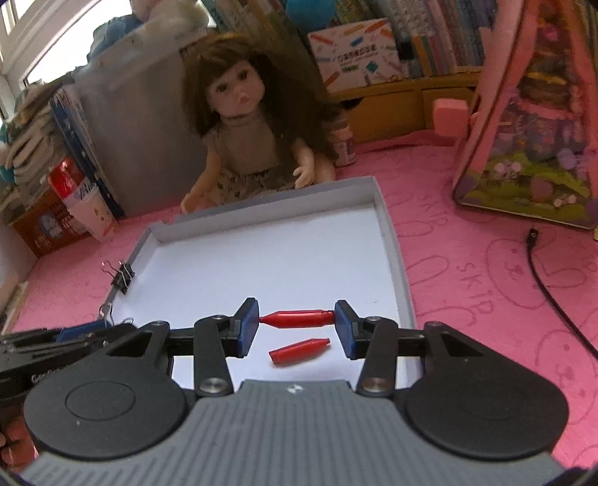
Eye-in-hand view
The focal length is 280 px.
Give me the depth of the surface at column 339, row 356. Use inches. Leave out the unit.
7.4
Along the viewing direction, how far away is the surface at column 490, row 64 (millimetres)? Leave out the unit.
183
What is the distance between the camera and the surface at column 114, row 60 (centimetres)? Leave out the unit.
31.9
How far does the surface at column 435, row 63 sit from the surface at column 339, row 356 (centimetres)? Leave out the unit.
40.8
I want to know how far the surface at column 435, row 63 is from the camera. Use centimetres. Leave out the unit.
31.6
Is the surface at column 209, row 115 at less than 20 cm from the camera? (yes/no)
No
